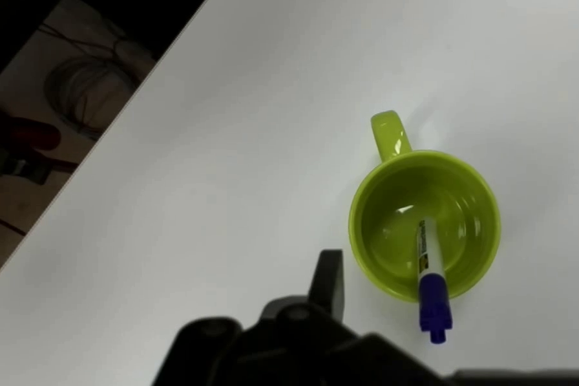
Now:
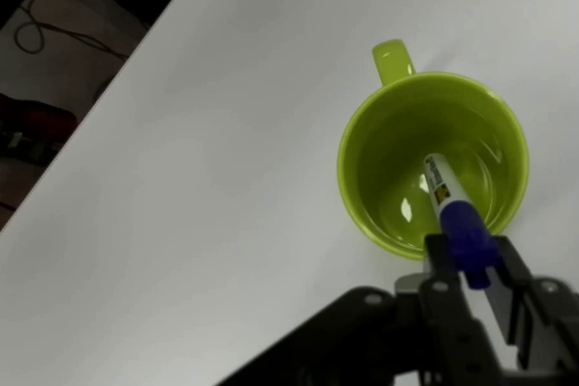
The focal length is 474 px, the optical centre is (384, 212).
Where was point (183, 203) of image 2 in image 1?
[190, 232]
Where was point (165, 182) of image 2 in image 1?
[172, 213]
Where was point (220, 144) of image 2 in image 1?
[224, 180]
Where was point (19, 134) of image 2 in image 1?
[22, 161]
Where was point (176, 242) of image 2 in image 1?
[184, 268]
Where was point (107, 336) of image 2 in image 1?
[120, 353]
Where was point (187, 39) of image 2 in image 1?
[190, 80]
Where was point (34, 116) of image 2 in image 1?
[21, 133]
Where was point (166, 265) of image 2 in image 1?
[175, 288]
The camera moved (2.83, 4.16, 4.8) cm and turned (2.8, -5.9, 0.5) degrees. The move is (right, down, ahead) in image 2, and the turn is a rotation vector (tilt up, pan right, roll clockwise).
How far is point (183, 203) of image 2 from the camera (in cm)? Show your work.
Match in image 1: (190, 232)
Lens distortion: small
Without the rotation = (190, 232) rotated by (-2.8, 5.9, -0.5) degrees = (245, 256)
Parallax in x = 245 - 183 = 62 px
Pixels from centre = 245 - 384 = -139 px
Depth = (focal length * move right - pixels from centre * move ahead) / parallax = (474 * 2.83 - (-139) * 4.8) / 62 = (1341.42 - (-667.2)) / 62 = 2008.62 / 62 = 32.4 cm
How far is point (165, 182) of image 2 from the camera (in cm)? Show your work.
Match in image 1: (172, 213)
Lens distortion: small
Without the rotation = (172, 213) rotated by (-2.8, 5.9, -0.5) degrees = (228, 237)
Parallax in x = 228 - 165 = 63 px
Pixels from centre = 228 - 384 = -156 px
Depth = (focal length * move right - pixels from centre * move ahead) / parallax = (474 * 2.83 - (-156) * 4.8) / 63 = (1341.42 - (-748.8)) / 63 = 2090.22 / 63 = 33.2 cm
